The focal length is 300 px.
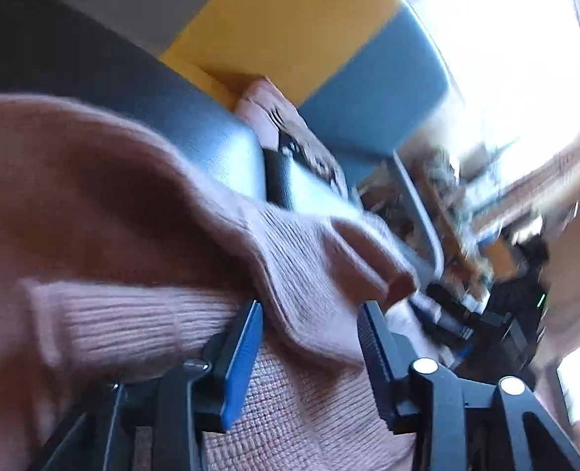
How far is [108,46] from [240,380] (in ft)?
0.77

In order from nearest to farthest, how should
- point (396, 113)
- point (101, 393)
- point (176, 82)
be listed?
point (101, 393) → point (176, 82) → point (396, 113)

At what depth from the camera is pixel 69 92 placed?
0.415ft

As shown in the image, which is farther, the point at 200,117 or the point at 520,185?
the point at 520,185

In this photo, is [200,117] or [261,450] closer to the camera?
[261,450]

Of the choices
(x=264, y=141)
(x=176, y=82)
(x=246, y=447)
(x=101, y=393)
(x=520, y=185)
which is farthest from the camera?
(x=520, y=185)

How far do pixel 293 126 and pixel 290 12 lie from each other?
301mm

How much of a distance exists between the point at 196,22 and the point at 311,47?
0.979 feet

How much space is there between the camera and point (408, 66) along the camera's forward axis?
2.502ft

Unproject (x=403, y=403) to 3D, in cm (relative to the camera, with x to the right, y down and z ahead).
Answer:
(2.9, 4.5, 6.7)

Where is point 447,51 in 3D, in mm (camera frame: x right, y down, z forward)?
(649, -768, 966)

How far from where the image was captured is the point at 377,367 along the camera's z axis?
8.4 cm

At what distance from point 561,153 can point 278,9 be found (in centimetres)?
170.4

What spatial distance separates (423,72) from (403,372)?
979 millimetres

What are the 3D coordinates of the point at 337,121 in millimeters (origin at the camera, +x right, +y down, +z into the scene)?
(139, -340, 850)

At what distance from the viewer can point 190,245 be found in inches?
5.08

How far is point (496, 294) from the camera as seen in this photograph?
0.29m

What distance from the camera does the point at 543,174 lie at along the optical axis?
4.171 feet

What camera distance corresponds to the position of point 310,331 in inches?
5.63

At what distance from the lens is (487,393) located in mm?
63

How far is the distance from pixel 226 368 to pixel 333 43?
813 mm

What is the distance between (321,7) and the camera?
0.59 meters

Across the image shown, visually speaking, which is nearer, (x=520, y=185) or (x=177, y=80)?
(x=177, y=80)
